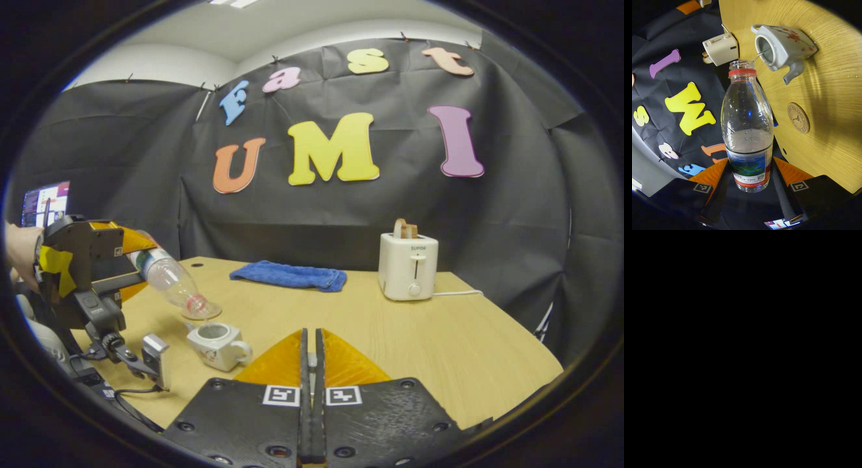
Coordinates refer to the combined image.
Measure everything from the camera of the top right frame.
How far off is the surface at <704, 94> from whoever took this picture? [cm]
Maybe 57.9 centimeters.
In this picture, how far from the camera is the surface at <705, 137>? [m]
Close to 0.680 meters.
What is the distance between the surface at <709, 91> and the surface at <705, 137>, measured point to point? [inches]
They're about 14.5 inches apart.
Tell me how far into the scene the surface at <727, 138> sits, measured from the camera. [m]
That's 0.096 meters.
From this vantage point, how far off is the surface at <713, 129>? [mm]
Estimated at 656 millimeters.
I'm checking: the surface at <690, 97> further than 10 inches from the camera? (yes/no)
yes
